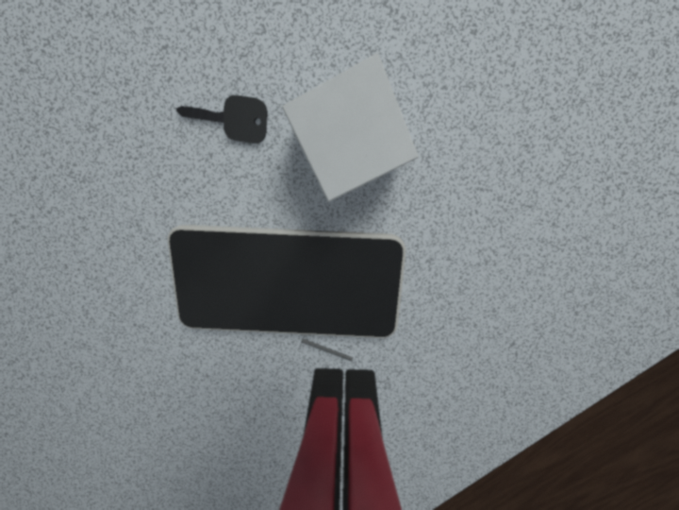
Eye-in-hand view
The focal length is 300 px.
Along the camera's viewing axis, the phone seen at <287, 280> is 20.4 centimetres out.
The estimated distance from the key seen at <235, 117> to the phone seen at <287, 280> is 10.6 centimetres.
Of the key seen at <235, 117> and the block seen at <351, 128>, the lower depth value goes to the block.
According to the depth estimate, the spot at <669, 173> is 18.5 centimetres from the camera.
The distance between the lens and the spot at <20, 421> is 25.9 centimetres.
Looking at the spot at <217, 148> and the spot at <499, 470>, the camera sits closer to the spot at <217, 148>.
